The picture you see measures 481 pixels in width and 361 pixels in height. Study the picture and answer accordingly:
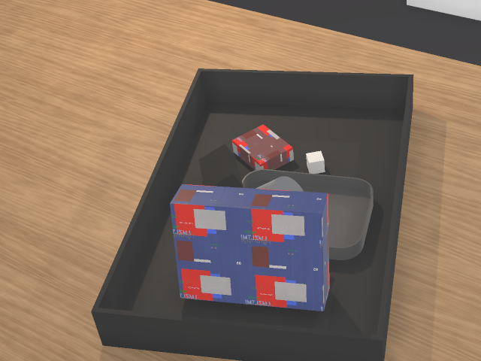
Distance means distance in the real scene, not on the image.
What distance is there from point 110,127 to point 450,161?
2.083ft

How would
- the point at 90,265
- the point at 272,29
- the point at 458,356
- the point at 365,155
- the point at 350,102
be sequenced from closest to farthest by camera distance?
the point at 458,356 → the point at 90,265 → the point at 365,155 → the point at 350,102 → the point at 272,29

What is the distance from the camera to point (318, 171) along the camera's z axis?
1.470 meters

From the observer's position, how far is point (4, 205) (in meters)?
1.504

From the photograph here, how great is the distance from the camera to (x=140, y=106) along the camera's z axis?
168.7 cm

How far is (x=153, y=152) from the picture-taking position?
157.1 cm

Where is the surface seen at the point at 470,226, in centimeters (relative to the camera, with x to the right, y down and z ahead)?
(35.9, 7.1, 134.1)

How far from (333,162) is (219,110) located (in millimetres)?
271

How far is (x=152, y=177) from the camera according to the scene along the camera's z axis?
1.398 metres

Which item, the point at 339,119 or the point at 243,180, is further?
the point at 339,119

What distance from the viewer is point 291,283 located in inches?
47.80

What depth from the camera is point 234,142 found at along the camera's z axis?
1.518 meters

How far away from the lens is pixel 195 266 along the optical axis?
1.239m

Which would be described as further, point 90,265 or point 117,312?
point 90,265

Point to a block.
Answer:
(220,168)

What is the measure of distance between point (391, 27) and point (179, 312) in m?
2.018

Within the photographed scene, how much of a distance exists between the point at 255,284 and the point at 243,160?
34.2 cm

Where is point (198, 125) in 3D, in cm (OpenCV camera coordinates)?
(-8.0, -10.4, 161.4)

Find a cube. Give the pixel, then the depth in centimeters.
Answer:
(315, 162), 145.6 centimeters
